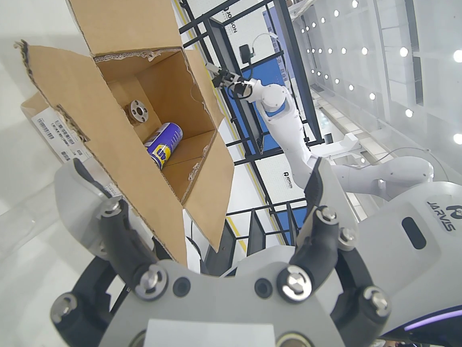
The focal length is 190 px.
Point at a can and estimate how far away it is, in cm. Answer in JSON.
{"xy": [165, 142], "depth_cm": 45.1}
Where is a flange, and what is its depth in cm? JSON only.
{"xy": [137, 111], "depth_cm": 46.1}
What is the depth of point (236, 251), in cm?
213.7
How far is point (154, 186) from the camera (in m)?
0.225
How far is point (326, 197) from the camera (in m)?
0.098
